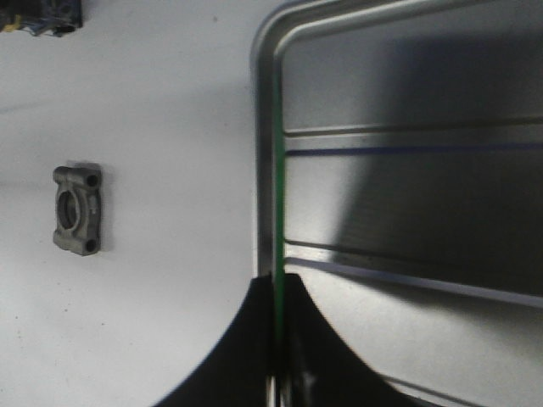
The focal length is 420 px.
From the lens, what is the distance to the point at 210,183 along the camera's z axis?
20.1 cm

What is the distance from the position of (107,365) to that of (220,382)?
0.788 feet

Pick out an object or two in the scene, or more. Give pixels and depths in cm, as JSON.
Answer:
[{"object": "circuit board", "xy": [277, 170], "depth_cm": 17.3}, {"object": "tray", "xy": [407, 213], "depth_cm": 14.0}]

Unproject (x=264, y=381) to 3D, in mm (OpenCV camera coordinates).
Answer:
(-1, 31, 69)

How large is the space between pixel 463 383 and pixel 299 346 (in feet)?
0.28

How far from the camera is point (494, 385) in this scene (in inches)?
5.06

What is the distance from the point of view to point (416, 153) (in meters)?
0.14

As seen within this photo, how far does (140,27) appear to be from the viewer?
0.23m

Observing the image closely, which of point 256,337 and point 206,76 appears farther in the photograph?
point 206,76

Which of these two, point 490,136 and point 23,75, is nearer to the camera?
point 490,136

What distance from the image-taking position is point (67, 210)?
0.28 meters

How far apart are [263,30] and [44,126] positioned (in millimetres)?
208

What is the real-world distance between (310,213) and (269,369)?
8.8 centimetres

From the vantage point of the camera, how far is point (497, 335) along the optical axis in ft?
0.42

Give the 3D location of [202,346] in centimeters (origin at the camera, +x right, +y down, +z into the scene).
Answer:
(-3.4, 7.8, 21.4)

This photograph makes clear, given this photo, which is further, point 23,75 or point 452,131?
point 23,75

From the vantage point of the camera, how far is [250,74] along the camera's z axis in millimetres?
179

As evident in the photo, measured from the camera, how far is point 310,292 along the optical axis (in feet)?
0.54
